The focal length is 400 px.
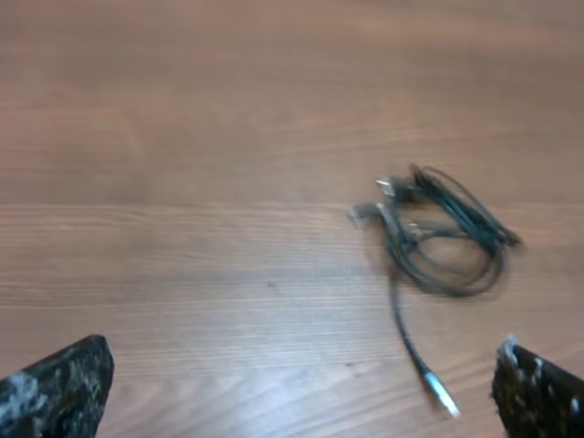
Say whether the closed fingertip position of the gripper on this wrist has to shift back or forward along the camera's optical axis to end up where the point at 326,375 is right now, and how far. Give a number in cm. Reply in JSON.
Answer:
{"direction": "forward", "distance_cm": 23.9}

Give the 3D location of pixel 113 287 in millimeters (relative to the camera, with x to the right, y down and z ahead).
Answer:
(-151, 59, 341)

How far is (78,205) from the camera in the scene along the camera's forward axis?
37.2 cm

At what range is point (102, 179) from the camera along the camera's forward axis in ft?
1.276

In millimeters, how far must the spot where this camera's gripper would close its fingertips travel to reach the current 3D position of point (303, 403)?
254

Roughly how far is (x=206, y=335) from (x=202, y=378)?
1.37 inches

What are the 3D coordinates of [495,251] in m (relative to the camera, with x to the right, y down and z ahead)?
(0.222, 0.035, 0.419)

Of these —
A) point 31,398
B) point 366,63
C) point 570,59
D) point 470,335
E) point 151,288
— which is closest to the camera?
point 31,398

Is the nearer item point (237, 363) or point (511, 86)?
point (237, 363)

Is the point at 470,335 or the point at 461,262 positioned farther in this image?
the point at 461,262

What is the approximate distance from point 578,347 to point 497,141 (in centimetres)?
26.3

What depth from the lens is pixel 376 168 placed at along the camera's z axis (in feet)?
1.483

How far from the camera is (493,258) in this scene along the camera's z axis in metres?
0.417

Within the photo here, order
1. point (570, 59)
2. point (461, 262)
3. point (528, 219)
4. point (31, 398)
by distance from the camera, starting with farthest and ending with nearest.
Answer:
point (570, 59), point (528, 219), point (461, 262), point (31, 398)

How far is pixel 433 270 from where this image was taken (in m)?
0.400

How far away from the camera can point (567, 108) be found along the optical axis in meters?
0.567

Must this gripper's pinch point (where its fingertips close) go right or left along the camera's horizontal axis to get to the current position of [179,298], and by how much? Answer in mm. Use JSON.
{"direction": "left", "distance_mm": 100}

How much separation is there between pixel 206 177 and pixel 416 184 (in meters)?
0.220

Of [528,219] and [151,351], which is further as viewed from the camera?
[528,219]

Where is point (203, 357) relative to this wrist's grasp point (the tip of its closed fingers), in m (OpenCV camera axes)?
(-0.075, 0.079, 0.231)

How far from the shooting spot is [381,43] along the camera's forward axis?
1.859 ft

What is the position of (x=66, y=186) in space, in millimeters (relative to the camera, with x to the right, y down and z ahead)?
(-213, -30, 379)

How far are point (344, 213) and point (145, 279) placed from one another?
20.4 centimetres

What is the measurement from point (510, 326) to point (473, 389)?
0.080 meters

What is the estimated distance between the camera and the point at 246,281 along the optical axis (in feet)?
1.190

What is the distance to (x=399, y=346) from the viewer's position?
0.357 metres

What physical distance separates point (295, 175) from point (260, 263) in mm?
109
